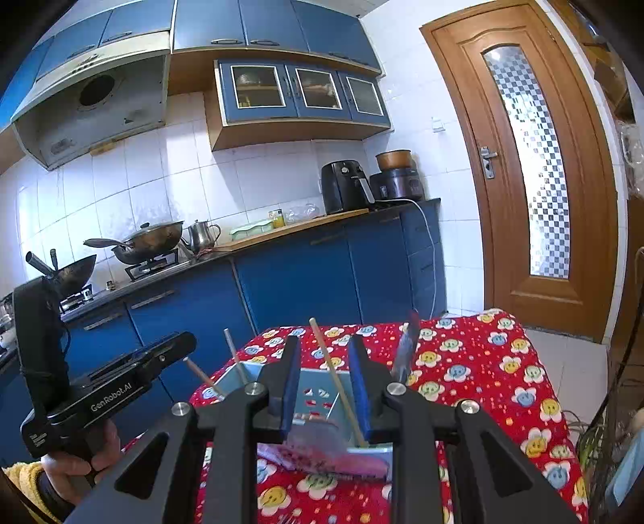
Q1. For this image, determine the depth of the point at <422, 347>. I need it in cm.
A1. 38.4 centimeters

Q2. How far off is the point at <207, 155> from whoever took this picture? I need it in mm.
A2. 1088 millimeters

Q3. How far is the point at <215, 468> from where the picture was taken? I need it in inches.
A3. 1.7 inches

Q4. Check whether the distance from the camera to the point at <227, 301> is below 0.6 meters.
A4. No

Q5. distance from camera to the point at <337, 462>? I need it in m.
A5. 0.183 meters

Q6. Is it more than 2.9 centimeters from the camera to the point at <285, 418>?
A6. Yes

